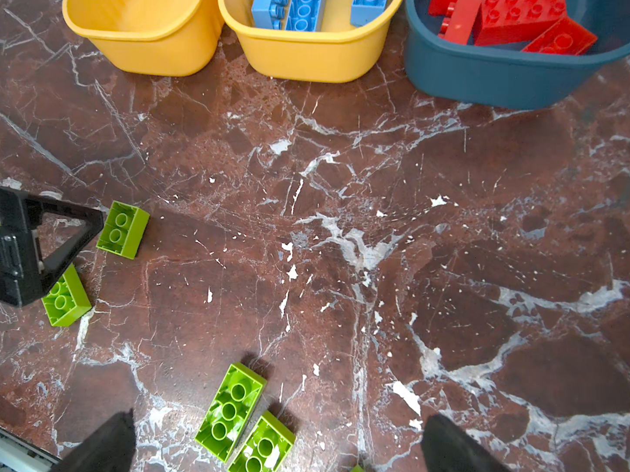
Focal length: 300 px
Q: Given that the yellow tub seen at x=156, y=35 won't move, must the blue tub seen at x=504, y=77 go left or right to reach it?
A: left
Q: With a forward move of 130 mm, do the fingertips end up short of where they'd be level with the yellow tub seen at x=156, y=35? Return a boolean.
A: True
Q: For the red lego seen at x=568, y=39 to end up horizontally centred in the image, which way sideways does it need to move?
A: left
